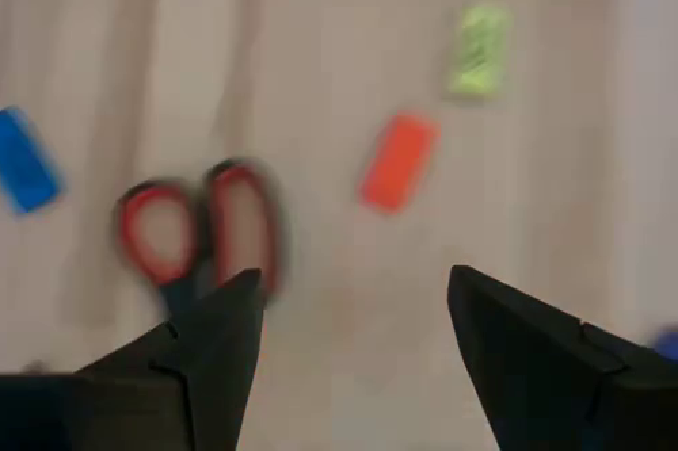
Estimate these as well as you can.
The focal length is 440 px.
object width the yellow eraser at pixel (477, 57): 2 centimetres
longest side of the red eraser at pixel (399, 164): 5 centimetres
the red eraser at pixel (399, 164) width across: 2 centimetres
